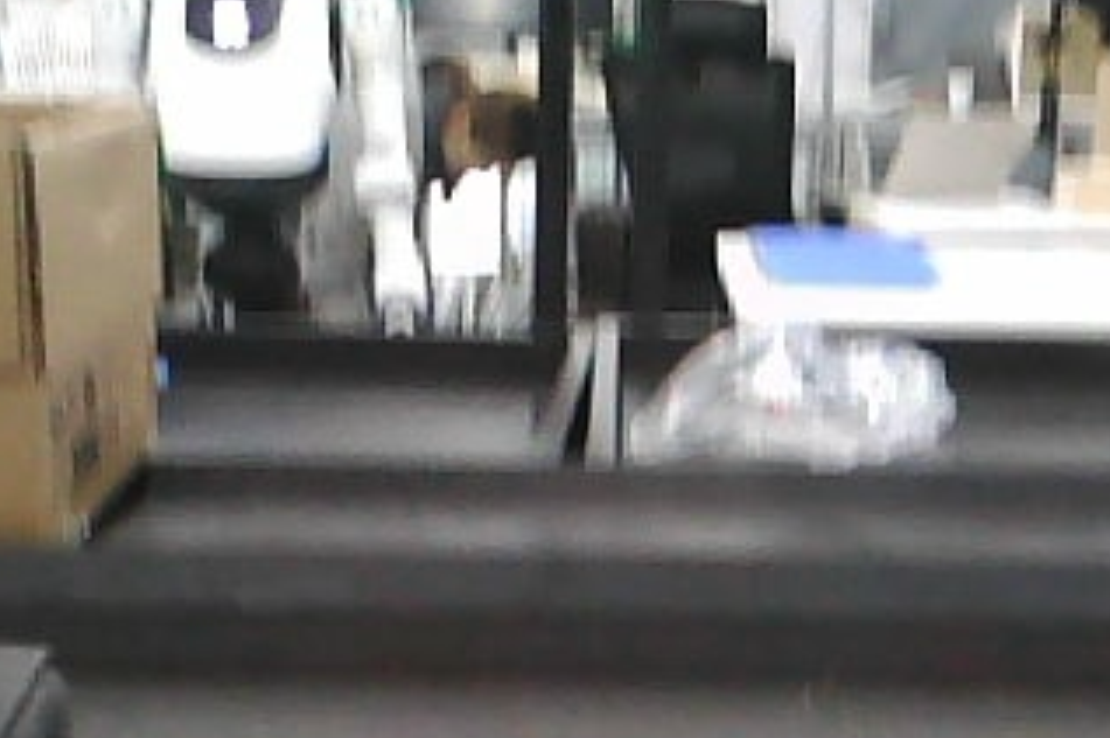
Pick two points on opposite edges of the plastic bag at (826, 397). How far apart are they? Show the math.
Actual span: about 26.8 cm
Edge pixels: (661, 391), (955, 403)
Apparent span = sqrt((955 - 661)^2 + (403 - 391)^2) = 294 px
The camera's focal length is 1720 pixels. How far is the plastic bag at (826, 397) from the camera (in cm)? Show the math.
Distance = focal length * actual span / apparent span = 1720 * 26.8 / 294 = 156.8 cm
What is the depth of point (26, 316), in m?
0.903
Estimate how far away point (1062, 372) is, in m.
1.754
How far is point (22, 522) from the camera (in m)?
0.923
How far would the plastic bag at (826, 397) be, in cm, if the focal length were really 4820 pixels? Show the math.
Distance = focal length * actual span / apparent span = 4820 * 26.8 / 294 = 439.4 cm
